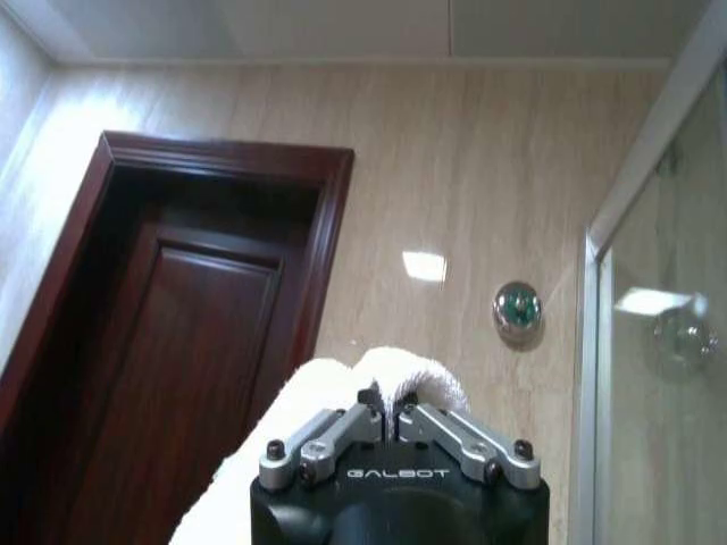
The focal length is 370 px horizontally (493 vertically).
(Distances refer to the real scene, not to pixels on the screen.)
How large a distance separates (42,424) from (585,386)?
4.262 feet

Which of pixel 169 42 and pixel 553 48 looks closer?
pixel 553 48

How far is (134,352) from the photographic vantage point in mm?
1034

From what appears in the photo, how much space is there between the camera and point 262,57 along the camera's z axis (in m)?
1.07

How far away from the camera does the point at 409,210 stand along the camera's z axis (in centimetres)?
84.7

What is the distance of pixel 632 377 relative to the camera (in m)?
0.61

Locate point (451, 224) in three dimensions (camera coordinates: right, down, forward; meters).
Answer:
(0.183, -0.091, 0.813)

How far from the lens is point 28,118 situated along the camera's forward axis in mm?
1277

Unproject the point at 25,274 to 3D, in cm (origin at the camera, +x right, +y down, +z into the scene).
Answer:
(-100.4, -1.2, 107.8)

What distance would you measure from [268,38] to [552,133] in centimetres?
75.5

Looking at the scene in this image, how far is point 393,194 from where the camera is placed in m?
0.87

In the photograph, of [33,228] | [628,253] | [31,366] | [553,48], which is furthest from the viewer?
[33,228]

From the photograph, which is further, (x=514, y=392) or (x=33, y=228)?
(x=33, y=228)

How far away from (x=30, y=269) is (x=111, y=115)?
0.42m

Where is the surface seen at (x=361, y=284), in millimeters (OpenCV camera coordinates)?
(-14, 8, 821)

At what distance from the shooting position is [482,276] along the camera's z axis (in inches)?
30.04

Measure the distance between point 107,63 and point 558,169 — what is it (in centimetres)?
143.4

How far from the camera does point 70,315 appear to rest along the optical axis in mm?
1021

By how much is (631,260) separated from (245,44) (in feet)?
3.35

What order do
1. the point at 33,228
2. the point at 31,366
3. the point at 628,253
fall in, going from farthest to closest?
the point at 33,228, the point at 31,366, the point at 628,253

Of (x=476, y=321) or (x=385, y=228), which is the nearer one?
(x=476, y=321)

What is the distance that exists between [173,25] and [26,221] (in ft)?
2.13

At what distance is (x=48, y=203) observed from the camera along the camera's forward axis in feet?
3.74
